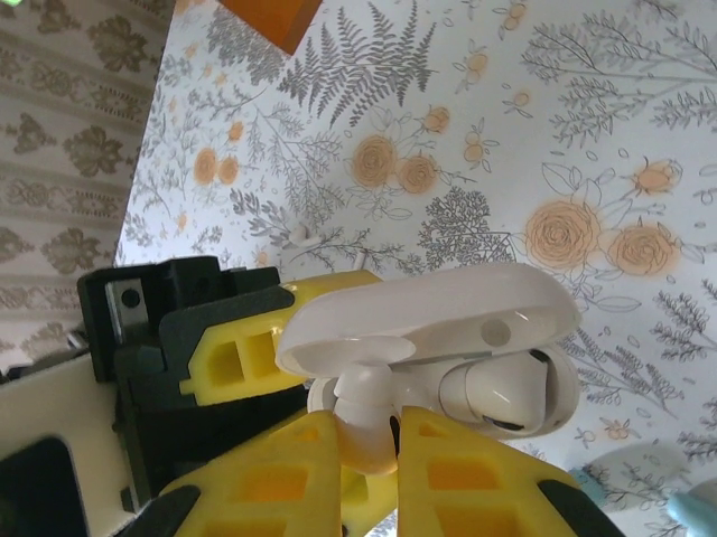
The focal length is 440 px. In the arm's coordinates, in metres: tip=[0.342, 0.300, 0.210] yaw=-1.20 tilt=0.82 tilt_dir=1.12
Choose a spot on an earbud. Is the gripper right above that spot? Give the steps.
Earbud: pixel (499, 391)
Spot straight below the gripper: (367, 434)
Offset right in the picture: about 0.026 m
Offset up in the picture: about 0.010 m
Picture right, in the arm's axes = (cos(yaw), sin(yaw)) = (cos(-1.20), sin(-1.20)) = (0.362, -0.932)
Picture up, in the arm's axes = (-sin(yaw), cos(yaw)) = (0.932, 0.362)
Move = offset right * picture right + offset up * picture up = 0.026 * (0.362, -0.932) + 0.010 * (0.932, 0.362) = (0.019, -0.021) m
Goal = tip + move = (0.342, 0.300) + (0.019, -0.021) = (0.361, 0.279) m
Length of the move = sqrt(0.019^2 + (-0.021)^2) = 0.028 m
Lined up (within 0.02 m)? 0.028 >= 0.02, so no
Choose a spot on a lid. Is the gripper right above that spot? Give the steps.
Lid: pixel (496, 308)
Spot straight below the gripper: (367, 434)
Offset right in the picture: about 0.030 m
Offset up in the picture: about 0.026 m
Picture right, in the arm's axes = (cos(yaw), sin(yaw)) = (cos(-1.20), sin(-1.20)) = (0.362, -0.932)
Picture up, in the arm's axes = (-sin(yaw), cos(yaw)) = (0.932, 0.362)
Move = offset right * picture right + offset up * picture up = 0.030 * (0.362, -0.932) + 0.026 * (0.932, 0.362) = (0.035, -0.019) m
Goal = tip + move = (0.342, 0.300) + (0.035, -0.019) = (0.377, 0.281) m
Length of the move = sqrt(0.035^2 + (-0.019)^2) = 0.040 m
Lined up (within 0.02 m)? 0.040 >= 0.02, so no
